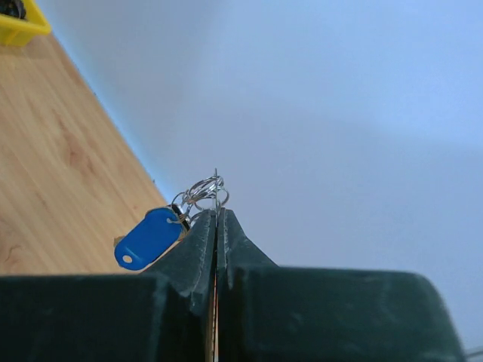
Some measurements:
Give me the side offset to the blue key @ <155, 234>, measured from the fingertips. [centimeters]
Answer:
Just about 2.8cm to the left.
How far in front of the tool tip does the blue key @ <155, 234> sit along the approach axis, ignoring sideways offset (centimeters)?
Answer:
Approx. 1.1cm.
